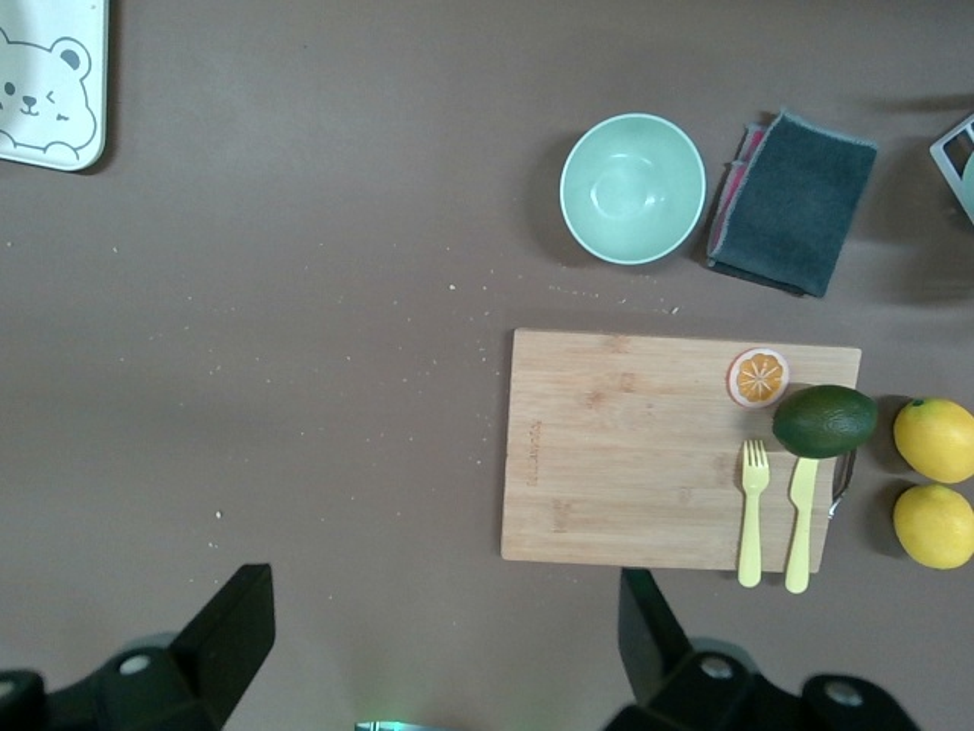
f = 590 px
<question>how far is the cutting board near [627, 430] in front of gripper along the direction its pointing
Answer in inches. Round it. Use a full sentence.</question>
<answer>In the gripper's forward direction, the gap from the tips to the cutting board near [627, 430] measures 16 in.</answer>
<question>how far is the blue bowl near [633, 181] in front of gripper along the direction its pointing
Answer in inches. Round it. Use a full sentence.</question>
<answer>In the gripper's forward direction, the gap from the tips to the blue bowl near [633, 181] measures 15 in.</answer>
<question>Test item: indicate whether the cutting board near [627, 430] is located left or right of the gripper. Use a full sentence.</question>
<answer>To line up with the cutting board near [627, 430], the gripper must shift right.</answer>
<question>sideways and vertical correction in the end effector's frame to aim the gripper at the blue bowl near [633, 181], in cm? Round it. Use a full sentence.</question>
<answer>Move the gripper 14 cm to the right and 18 cm up.</answer>
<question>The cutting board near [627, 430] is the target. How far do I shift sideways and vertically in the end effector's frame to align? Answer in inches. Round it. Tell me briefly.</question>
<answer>You'd move 6 in to the right and 2 in down.</answer>
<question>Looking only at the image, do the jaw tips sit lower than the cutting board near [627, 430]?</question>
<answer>Yes.</answer>
